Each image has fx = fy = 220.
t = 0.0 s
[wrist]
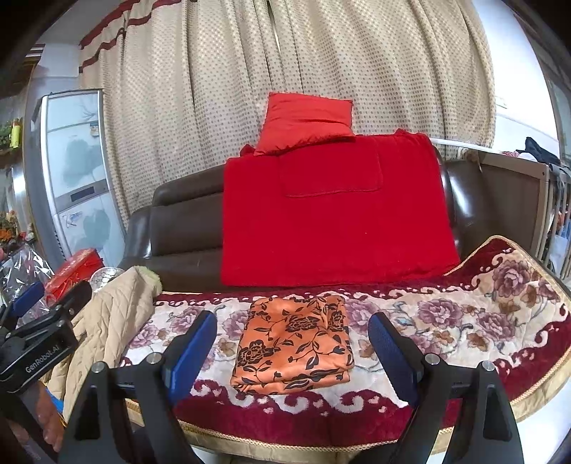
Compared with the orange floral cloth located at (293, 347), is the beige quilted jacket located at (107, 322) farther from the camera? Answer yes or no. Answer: yes
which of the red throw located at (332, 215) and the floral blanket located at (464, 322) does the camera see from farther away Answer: the red throw
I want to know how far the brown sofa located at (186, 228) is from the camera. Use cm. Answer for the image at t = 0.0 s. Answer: 89 centimeters
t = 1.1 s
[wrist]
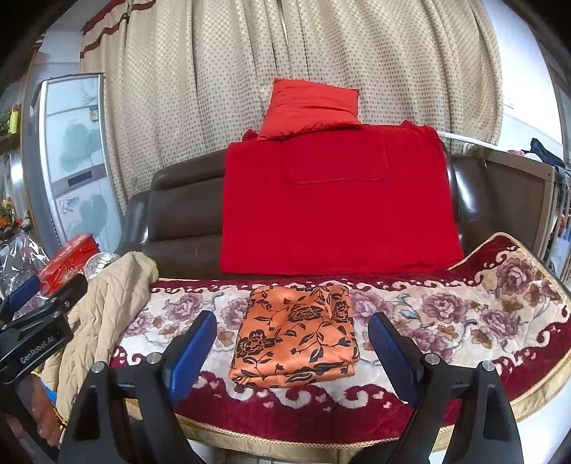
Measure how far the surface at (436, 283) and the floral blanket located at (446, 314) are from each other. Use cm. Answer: 15 centimeters
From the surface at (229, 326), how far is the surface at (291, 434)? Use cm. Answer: 31 centimeters
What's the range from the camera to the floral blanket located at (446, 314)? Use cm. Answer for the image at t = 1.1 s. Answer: 43 centimeters
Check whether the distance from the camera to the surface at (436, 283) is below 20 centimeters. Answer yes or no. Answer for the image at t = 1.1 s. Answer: no
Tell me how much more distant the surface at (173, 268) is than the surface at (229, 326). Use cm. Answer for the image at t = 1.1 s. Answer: 29 centimeters
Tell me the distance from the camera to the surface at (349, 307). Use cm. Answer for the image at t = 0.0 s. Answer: 56 centimeters
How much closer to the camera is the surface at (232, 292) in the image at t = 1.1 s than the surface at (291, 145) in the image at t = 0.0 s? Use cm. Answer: 16 centimeters
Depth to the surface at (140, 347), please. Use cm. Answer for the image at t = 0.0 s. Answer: 52 centimeters
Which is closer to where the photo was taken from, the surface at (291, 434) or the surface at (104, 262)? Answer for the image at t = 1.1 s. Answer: the surface at (291, 434)
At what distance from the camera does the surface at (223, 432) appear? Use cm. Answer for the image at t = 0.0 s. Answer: 30 centimeters
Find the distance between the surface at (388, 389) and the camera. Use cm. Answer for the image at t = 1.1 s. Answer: 31 centimeters
